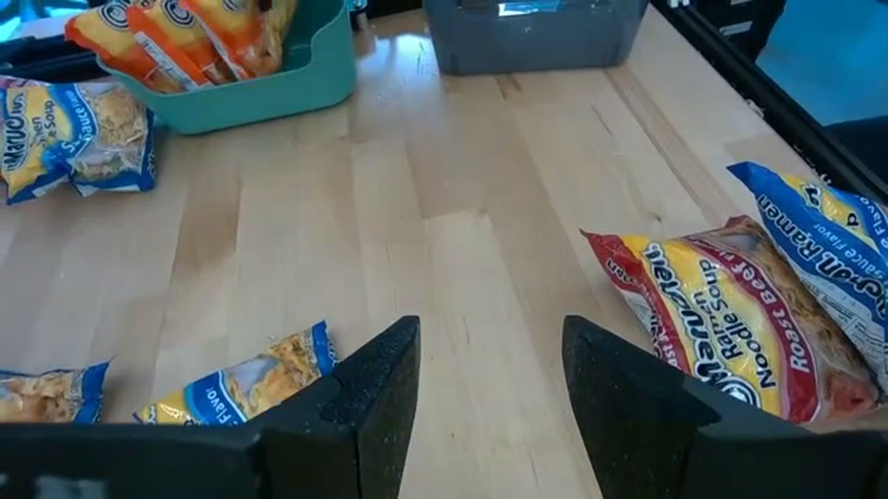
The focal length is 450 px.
If you nudge a selection box from the blue-and-yellow packet at column 243, row 388 to the maroon packet at column 722, row 326 on this image using arrow keys, do you press right or left?
right
Going left to right through the image, is the blue-and-yellow packet at column 243, row 388 the first of the blue-and-yellow packet at column 243, row 388 and the maroon packet at column 722, row 326 you would count?
yes
